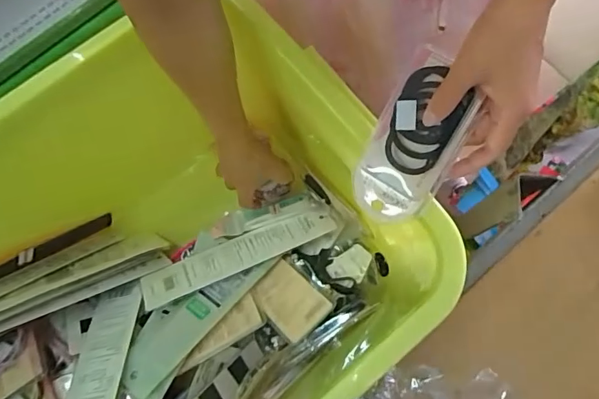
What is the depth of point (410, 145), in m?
0.374
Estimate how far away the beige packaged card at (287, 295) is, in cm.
58.8
